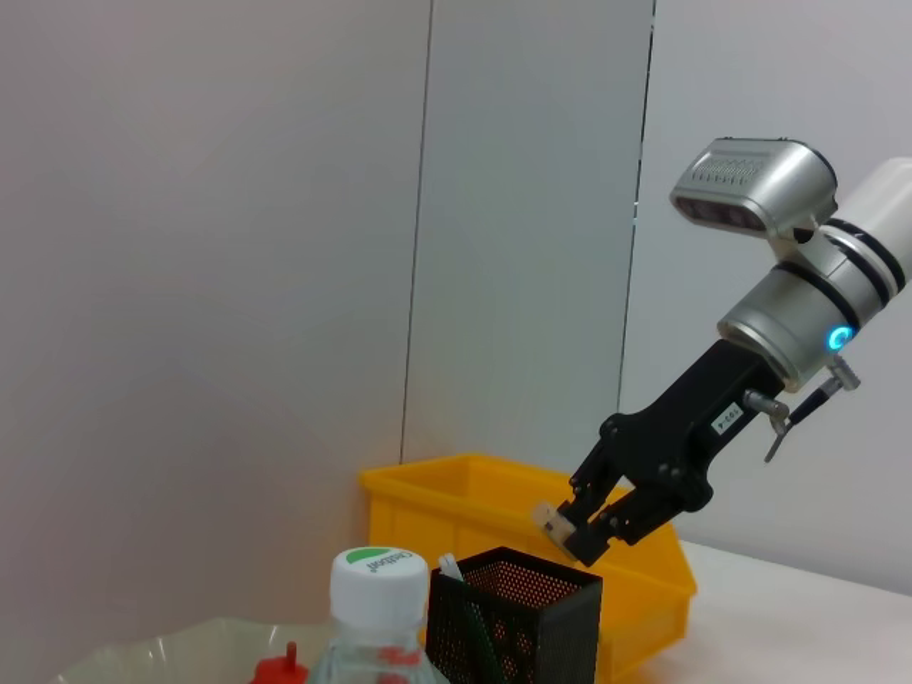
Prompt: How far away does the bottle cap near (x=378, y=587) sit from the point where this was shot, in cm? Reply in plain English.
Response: Seen from the camera, the bottle cap near (x=378, y=587) lies at a depth of 27.3 centimeters.

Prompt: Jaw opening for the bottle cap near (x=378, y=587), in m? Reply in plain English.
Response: The span of the bottle cap near (x=378, y=587) from edge to edge is 0.031 meters.

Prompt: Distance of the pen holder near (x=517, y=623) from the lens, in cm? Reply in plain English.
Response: The camera sees the pen holder near (x=517, y=623) at a depth of 44.5 centimeters.

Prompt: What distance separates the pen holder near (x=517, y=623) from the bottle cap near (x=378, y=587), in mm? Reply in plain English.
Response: The 3D distance between the pen holder near (x=517, y=623) and the bottle cap near (x=378, y=587) comes to 193 millimeters.

